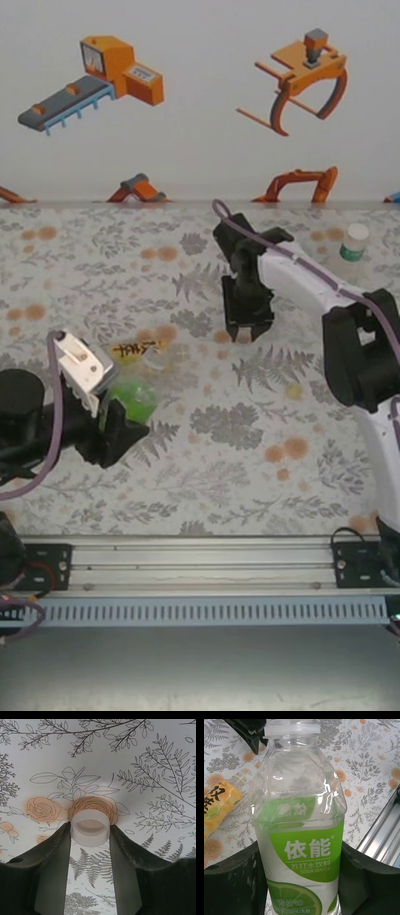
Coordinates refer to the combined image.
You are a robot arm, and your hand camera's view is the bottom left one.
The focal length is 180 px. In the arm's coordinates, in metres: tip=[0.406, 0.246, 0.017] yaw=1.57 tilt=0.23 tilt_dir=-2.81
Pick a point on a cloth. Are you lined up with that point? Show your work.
Cloth: pixel (174, 740)
Going straight down, the gripper lands at: (90, 827)
Error right in the picture ~ 0.050 m
Error up in the picture ~ 0.071 m
Picture right, in the arm's axes = (cos(yaw), sin(yaw)) = (cos(1.57), sin(1.57)) = (0.001, 1.000)
Picture up, in the arm's axes = (-sin(yaw), cos(yaw)) = (-1.000, 0.001)
Move = error right * picture right + error up * picture up = 0.050 * (0.001, 1.000) + 0.071 * (-1.000, 0.001) = (-0.071, 0.050) m
Goal = tip + move = (0.406, 0.246) + (-0.071, 0.050) = (0.335, 0.296) m
Length of the move = sqrt((-0.071)**2 + 0.050**2) = 0.087 m
Lined up (within 0.02 m)? 0.087 >= 0.02, so no
